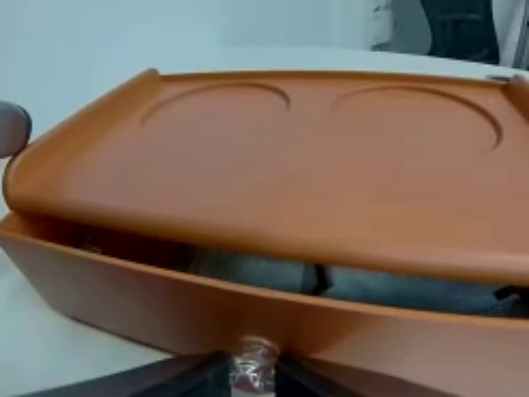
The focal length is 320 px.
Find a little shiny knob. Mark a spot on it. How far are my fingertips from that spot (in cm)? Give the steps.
Where the fingertips would meet: at (242, 347), depth ≈ 10.7 cm
Little shiny knob: at (253, 363), depth ≈ 10.4 cm
Forward = object depth - fingertip depth = 10.4 - 10.7 = -0.3 cm
Right of the fingertips ≈ 0.4 cm
Down from the fingertips ≈ 0.5 cm
Distance = √(forward² + right² + down²) = √((-0.3)² + 0.4² + 0.5²) = 0.7 cm
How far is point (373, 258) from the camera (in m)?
0.096
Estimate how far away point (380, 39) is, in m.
1.804
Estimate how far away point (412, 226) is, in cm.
10.0
